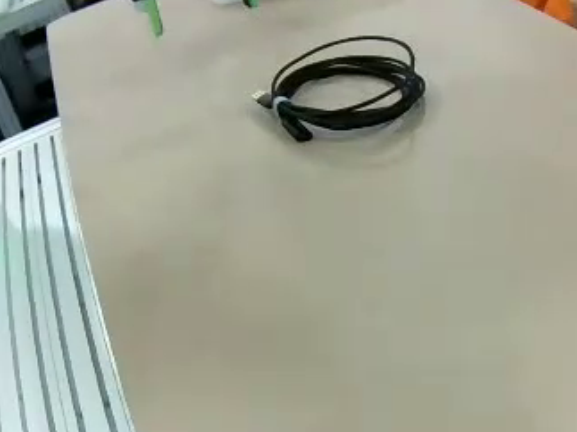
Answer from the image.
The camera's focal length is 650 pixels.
> Find which of the coil @ <347, 84> and point <224, 245> lies farther from the camera.
coil @ <347, 84>
> Find which of point <297, 47> and point <149, 261> lies farther from the camera.
point <297, 47>
> Find which of point <492, 134> and point <438, 52> lies farther from the camera.
point <438, 52>
> Depth of point <142, 106> from the viewer? I need it in inches. Digits only.
28.3
